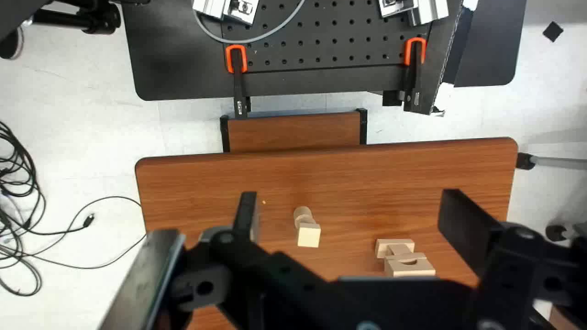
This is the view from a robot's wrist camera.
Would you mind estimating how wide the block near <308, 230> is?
About 3.2 centimetres
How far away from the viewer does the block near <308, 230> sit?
About 47.2 centimetres
